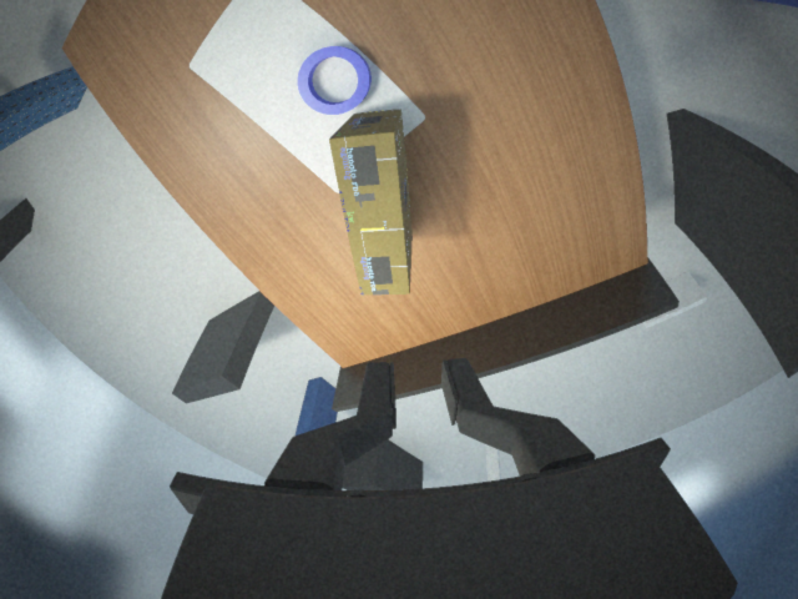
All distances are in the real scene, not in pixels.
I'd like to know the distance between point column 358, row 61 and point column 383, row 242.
10.6 in

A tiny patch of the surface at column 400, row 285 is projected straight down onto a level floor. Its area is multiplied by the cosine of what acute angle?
0°

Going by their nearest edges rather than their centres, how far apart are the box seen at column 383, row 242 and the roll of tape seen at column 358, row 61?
0.3 in

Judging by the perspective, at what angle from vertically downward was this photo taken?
43°

